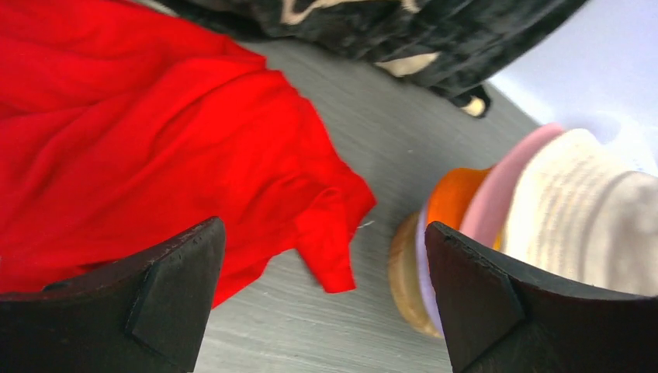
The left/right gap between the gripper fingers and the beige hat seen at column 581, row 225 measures 16.8 cm to the right.
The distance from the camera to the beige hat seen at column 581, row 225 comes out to 21.7 cm.
